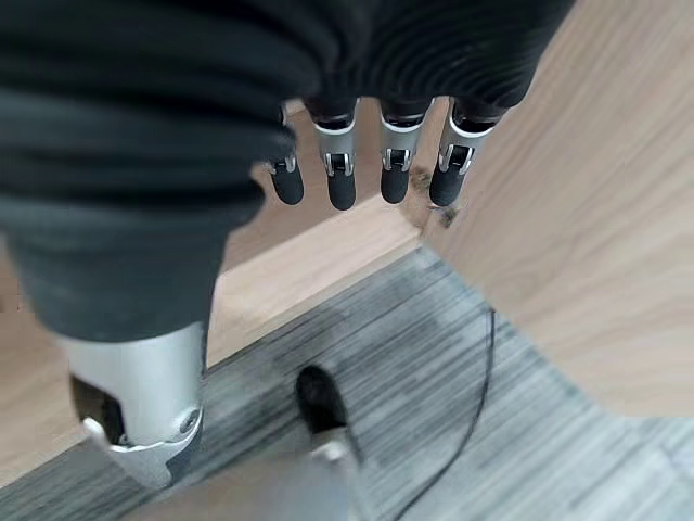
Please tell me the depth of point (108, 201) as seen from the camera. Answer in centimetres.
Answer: ~4.4 cm.
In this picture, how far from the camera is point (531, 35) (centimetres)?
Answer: ~6.1 cm.
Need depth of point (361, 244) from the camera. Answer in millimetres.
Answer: ~580 mm.
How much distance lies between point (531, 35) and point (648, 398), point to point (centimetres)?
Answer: ~57.7 cm.
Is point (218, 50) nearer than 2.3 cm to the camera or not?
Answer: No.
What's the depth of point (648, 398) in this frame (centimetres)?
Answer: ~44.3 cm.
